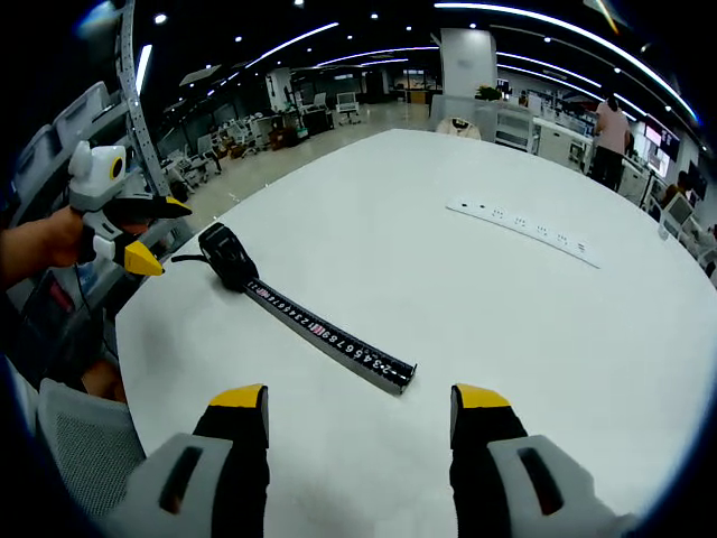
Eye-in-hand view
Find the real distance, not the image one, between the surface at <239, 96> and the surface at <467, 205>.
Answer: 6.71 meters
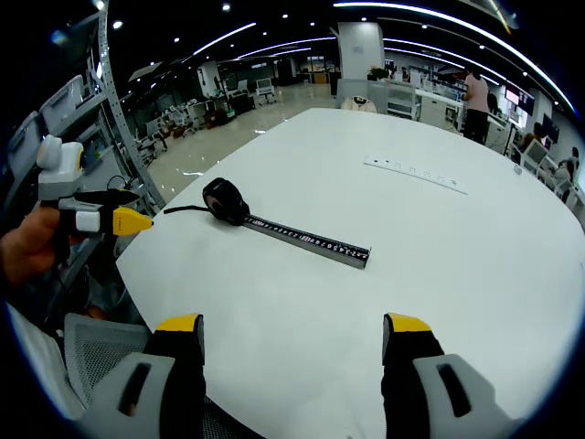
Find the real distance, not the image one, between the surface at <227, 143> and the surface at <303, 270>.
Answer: 3.35 meters
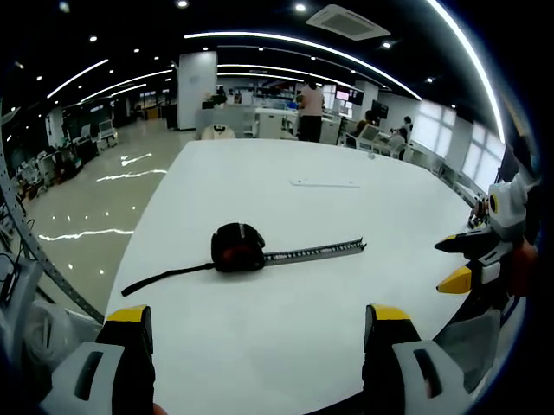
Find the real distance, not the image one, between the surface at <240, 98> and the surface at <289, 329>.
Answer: 6.09 meters
